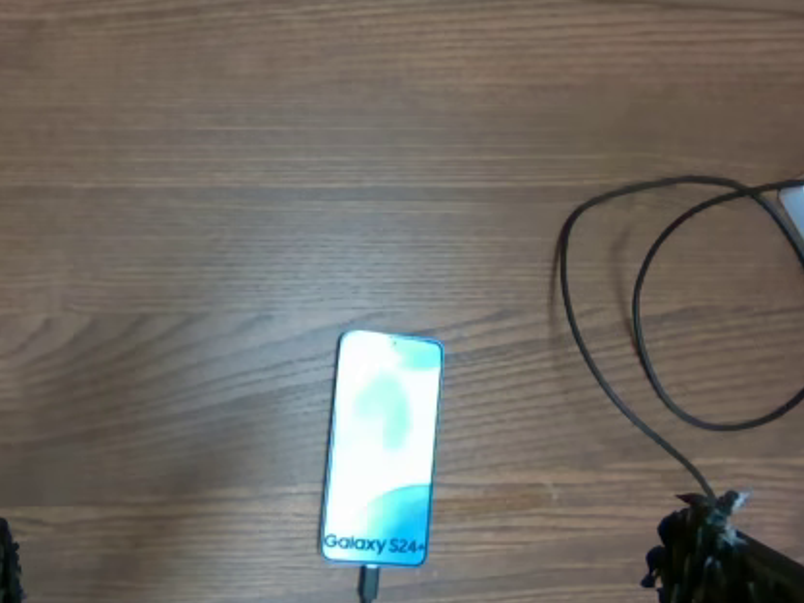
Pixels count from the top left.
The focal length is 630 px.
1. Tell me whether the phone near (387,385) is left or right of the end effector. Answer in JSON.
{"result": "right"}
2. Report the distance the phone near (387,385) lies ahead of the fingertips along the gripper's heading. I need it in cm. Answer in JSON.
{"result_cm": 31.1}
